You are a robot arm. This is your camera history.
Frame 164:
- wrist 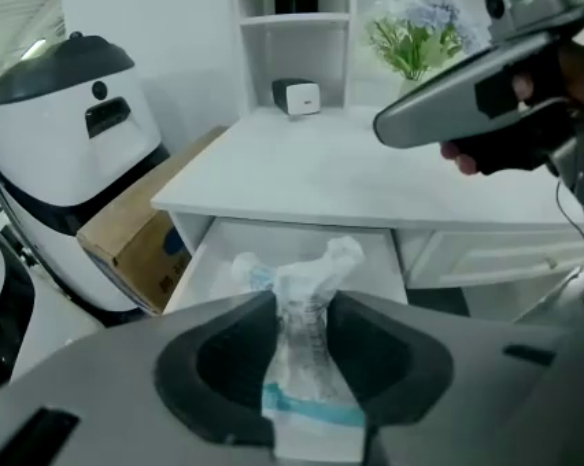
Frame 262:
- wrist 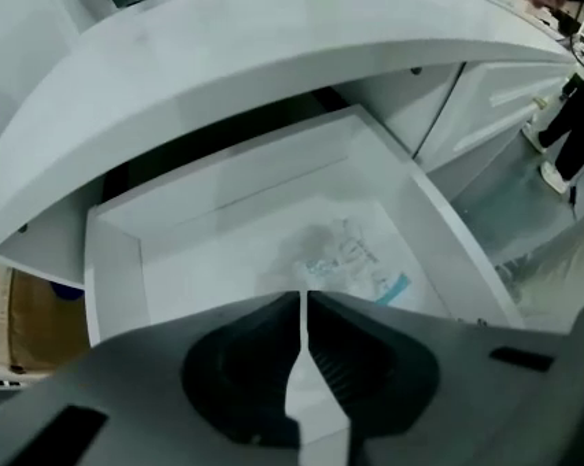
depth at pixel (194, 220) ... 10 inches
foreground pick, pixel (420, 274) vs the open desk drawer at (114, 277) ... the open desk drawer at (114, 277)
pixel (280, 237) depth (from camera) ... 10 inches
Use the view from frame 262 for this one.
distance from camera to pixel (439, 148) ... 7 inches
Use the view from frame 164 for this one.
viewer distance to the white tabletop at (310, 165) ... 12 inches
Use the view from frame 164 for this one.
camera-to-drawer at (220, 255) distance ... 17 inches
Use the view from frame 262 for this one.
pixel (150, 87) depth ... 2 inches
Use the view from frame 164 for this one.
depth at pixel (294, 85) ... 16 inches
